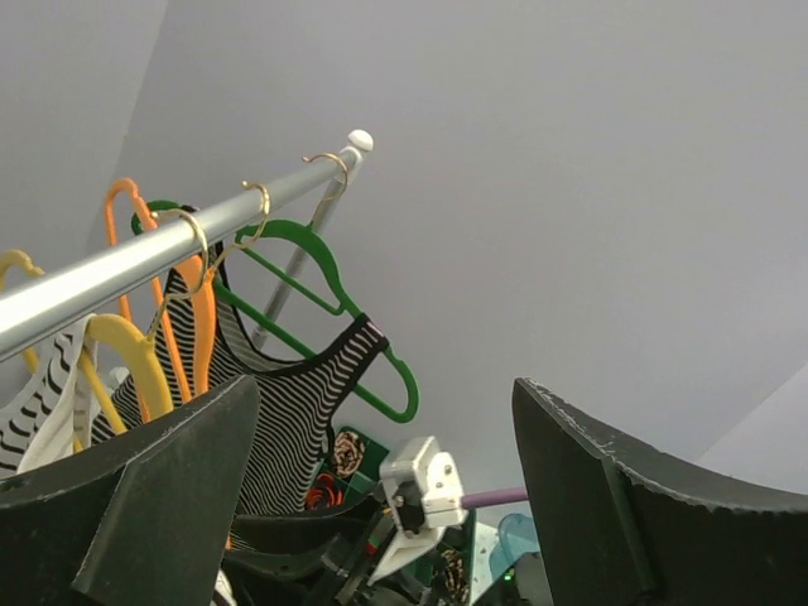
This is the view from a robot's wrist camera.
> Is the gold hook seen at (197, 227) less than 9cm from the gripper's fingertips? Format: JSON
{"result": false}
